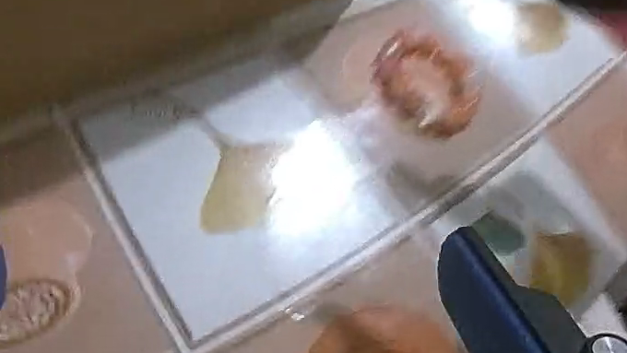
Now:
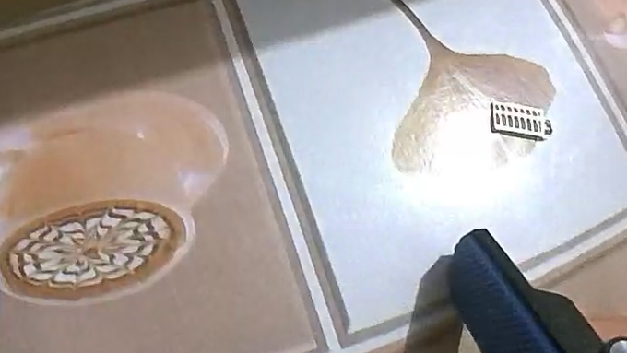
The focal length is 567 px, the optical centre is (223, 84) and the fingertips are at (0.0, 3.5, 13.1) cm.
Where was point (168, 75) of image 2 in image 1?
[42, 188]
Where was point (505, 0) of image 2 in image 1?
[274, 99]
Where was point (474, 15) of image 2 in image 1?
[252, 114]
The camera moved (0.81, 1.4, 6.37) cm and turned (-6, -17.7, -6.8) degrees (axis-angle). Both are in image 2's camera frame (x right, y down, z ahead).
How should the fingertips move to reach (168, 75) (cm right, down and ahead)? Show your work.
Same point in image 1: (42, 188)
Lens distortion: too large to triangulate
Estimated depth ≈ 13.8 cm
Right of the camera = (x − centre x) × depth ÷ focal length = (168 − 223) × 13.8 ÷ 567 = -1.3 cm
Down from the camera = (y − centre y) × depth ÷ focal length = (75 − 84) × 13.8 ÷ 567 = -0.2 cm
From the fingertips = (right, down, depth) − fingertips = (-1.3, -0.2, 13.8) − (0.0, 3.5, 13.1) = (-1.3, -3.7, 0.7) cm
Between the fingers? no
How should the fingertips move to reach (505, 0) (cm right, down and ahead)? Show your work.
Same point in image 1: (274, 99)
Lens distortion: too large to triangulate
Estimated depth ≈ 14.9 cm
Right of the camera ≈ 8.2 cm
Down from the camera ≈ -2.4 cm
From the fingertips = (right, down, depth) − fingertips = (8.2, -2.4, 14.9) − (0.0, 3.5, 13.1) = (8.2, -5.9, 1.8) cm
Between the fingers? no
